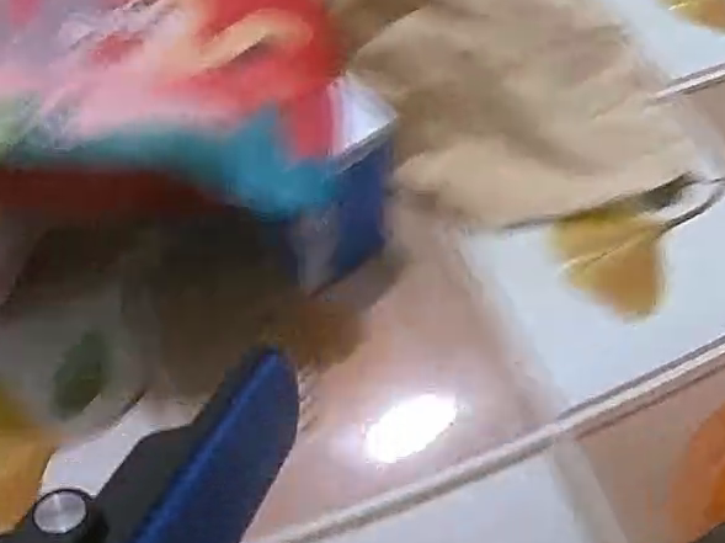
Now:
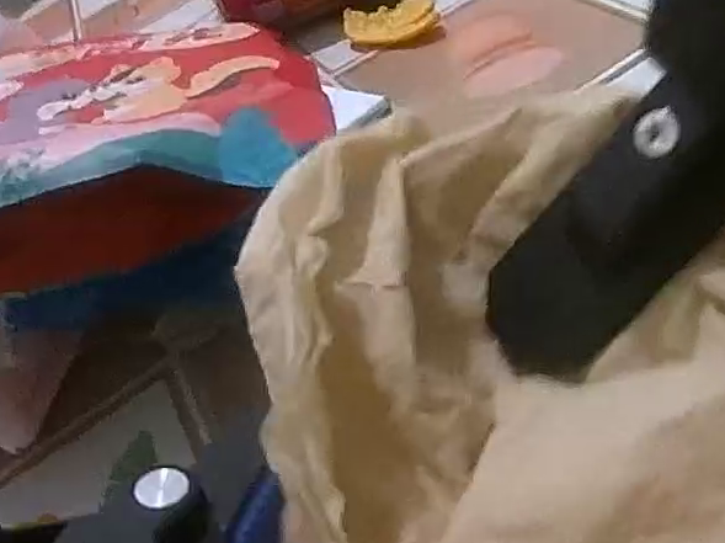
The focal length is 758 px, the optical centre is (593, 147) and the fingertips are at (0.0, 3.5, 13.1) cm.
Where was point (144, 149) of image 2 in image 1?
[163, 154]
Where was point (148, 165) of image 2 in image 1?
[163, 174]
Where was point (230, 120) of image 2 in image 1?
[247, 119]
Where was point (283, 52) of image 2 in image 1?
[311, 4]
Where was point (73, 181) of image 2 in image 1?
[90, 167]
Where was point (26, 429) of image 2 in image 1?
out of view
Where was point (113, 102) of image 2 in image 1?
[141, 39]
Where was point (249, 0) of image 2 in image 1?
out of view
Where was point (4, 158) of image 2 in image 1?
[29, 105]
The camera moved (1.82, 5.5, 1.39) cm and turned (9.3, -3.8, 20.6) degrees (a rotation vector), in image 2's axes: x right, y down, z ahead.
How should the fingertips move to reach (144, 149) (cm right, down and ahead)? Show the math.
Same point in image 1: (163, 154)
Lens distortion: large, but it has little effect on this depth
Corrected for the turn = (163, 154) rotated by (-9.3, 3.8, -20.6) degrees = (266, 416)
Disparity in y = 416 − 149 = 267 px
Pixels from centre = 416 − 147 = 269 px
Depth = (focal length × move down − pixels from centre × move ahead) ÷ disparity = (758 × 5.5 − 269 × 1.39) ÷ 267 = (4169 − 373.91) ÷ 267 = 3795.09 ÷ 267 = 14.2 cm
Right of the camera ≈ -9.6 cm
Down from the camera ≈ 0.0 cm
Offset = (right, down, depth) − fingertips = (-9.6, 0.0, 14.2) − (0.0, 3.5, 13.1) = (-9.6, -3.5, 1.1) cm
Between the fingers? no
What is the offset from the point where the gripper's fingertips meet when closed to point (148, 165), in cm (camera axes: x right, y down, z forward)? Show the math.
Same point in image 1: (163, 174)
Lens distortion: large, but it has little effect on this depth
Corrected for the turn = (163, 174) rotated by (-9.3, 3.8, -20.6) degrees = (271, 436)
Disparity in y = 436 − 165 = 271 px
Pixels from centre = 436 − 147 = 289 px
Depth = (focal length × move down − pixels from centre × move ahead) ÷ disparity = (758 × 5.5 − 289 × 1.39) ÷ 271 = (4169 − 401.71) ÷ 271 = 3767.29 ÷ 271 = 13.9 cm
Right of the camera ≈ -9.3 cm
Down from the camera ≈ 0.4 cm
Offset = (right, down, depth) − fingertips = (-9.3, 0.4, 13.9) − (0.0, 3.5, 13.1) = (-9.3, -3.1, 0.8) cm
Between the fingers? no
